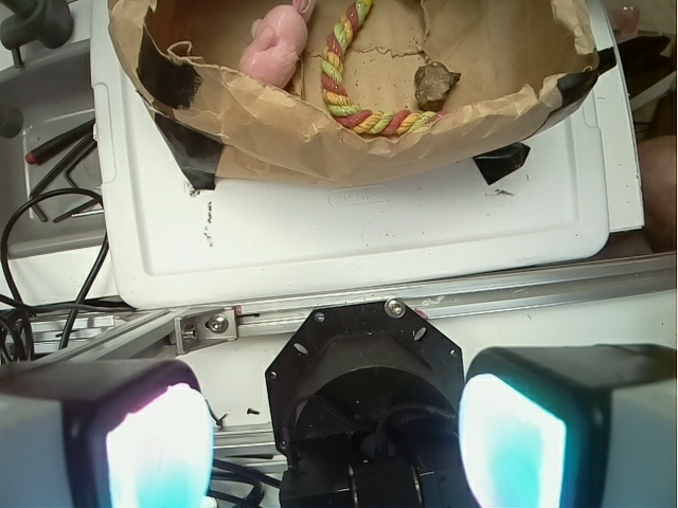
The 3D distance between the white board at (371, 227) and the spot at pixel (265, 121) comes to 14.5 cm.
From the look of it, the spot at pixel (550, 222) is 27.7 cm from the camera.
The white board at (371, 227) is at a depth of 28.2 cm.
